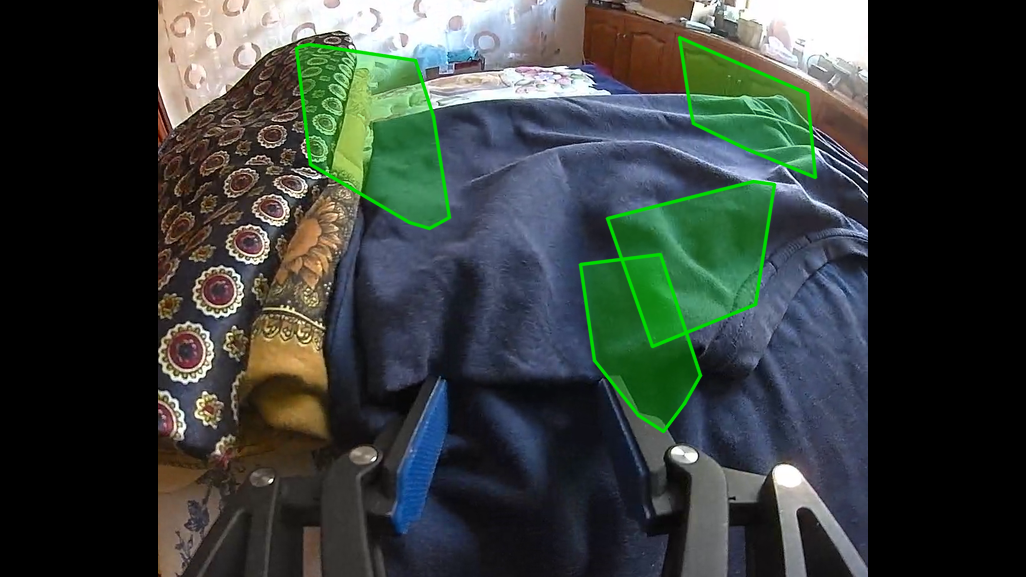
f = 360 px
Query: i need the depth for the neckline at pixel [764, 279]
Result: 140 mm
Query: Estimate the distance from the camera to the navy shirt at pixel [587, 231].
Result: 155 mm
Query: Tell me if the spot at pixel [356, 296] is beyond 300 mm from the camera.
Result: No
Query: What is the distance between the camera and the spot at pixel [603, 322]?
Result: 129 mm
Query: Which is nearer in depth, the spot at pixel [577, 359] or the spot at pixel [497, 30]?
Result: The spot at pixel [577, 359]
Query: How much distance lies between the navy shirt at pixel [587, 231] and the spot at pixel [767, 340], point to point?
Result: 92 mm
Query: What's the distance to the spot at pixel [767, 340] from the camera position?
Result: 121 mm
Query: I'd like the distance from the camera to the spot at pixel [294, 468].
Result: 100 mm
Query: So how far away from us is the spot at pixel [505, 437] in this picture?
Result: 108 mm
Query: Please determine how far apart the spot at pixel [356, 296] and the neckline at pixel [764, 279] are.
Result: 179 mm
